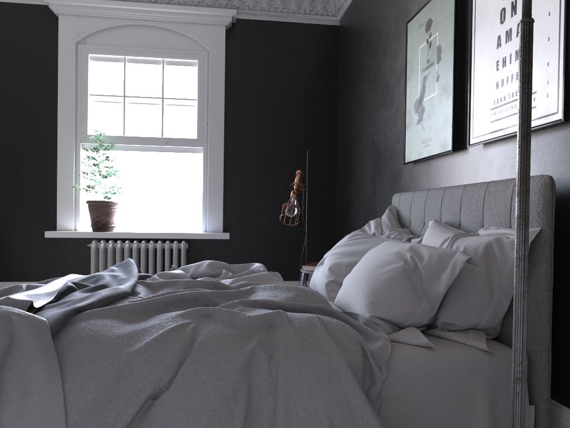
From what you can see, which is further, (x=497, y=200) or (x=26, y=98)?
(x=26, y=98)

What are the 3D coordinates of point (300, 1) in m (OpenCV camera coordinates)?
(0.19, -2.67, 5.94)

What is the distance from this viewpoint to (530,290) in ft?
6.77

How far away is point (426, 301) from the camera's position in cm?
218

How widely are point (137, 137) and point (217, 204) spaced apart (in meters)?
1.19

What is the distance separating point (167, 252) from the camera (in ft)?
17.8

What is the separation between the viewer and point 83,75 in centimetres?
555

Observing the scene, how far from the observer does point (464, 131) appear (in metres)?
2.96

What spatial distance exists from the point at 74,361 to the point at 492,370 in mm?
1602

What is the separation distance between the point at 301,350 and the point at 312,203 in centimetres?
424

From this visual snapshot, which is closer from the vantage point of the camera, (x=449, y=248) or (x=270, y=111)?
(x=449, y=248)

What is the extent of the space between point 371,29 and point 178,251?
313cm

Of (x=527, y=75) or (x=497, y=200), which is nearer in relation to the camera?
(x=527, y=75)

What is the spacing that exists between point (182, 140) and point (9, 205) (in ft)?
6.78

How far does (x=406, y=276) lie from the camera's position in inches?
86.8

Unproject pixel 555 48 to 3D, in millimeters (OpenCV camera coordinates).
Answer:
(1148, -742, 2093)

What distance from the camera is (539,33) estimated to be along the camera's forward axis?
2.20 meters

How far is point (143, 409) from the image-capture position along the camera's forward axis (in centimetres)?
173

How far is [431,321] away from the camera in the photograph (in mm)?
2245

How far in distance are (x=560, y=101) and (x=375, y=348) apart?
4.21 feet

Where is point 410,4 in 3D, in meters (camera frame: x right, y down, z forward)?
(0.97, -1.70, 3.82)

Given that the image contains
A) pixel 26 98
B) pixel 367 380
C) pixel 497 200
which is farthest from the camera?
pixel 26 98

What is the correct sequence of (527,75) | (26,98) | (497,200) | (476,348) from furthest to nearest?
(26,98)
(497,200)
(476,348)
(527,75)
